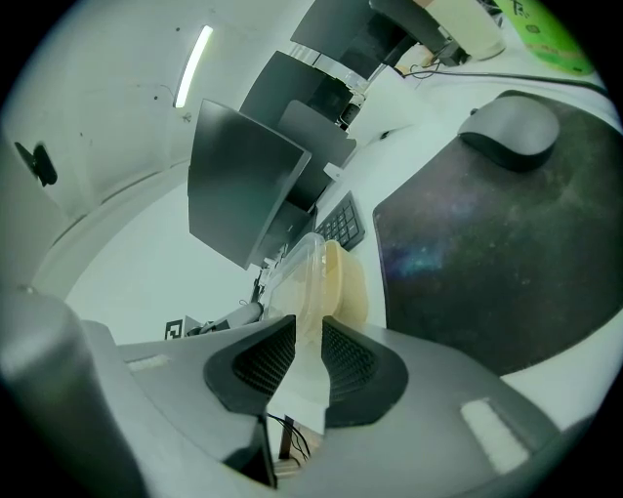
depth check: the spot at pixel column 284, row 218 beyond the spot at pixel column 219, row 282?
No

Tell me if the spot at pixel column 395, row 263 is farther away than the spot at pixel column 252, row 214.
No

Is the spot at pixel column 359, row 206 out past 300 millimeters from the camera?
No

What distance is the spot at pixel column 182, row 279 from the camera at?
Roughly 1158 millimeters from the viewpoint.

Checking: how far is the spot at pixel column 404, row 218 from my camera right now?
The depth is 142 millimeters.

